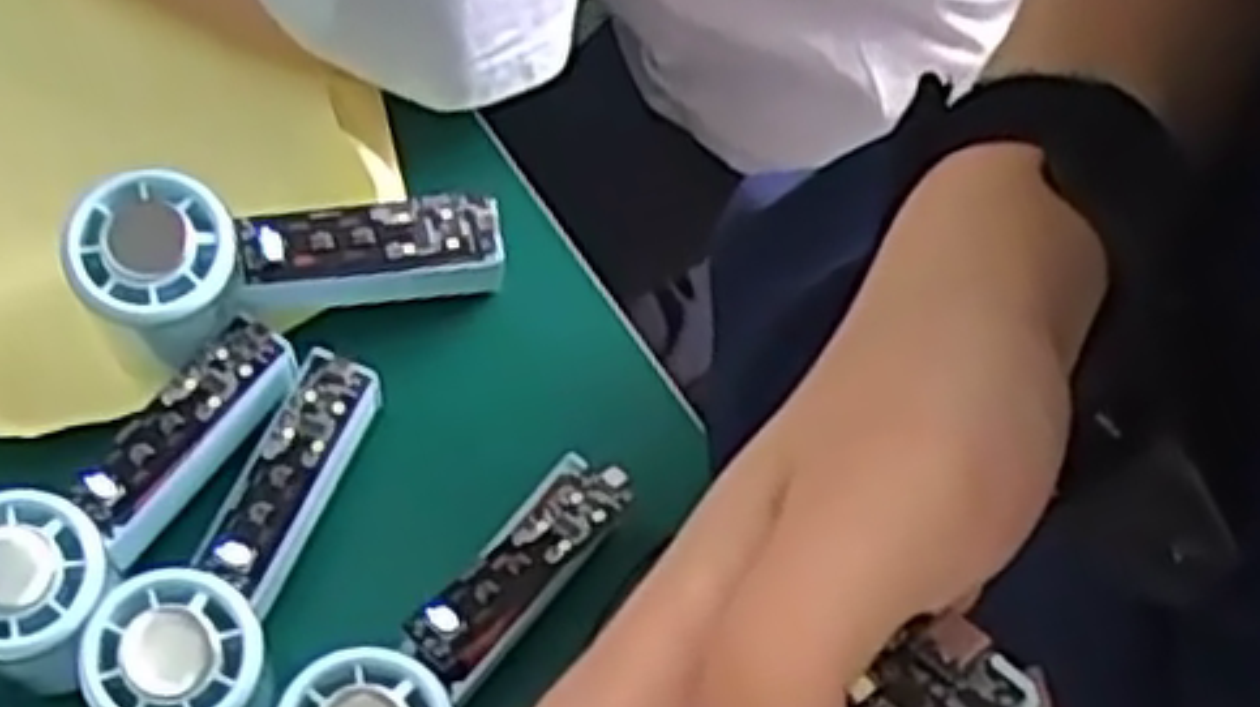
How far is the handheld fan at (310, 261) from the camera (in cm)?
55.4
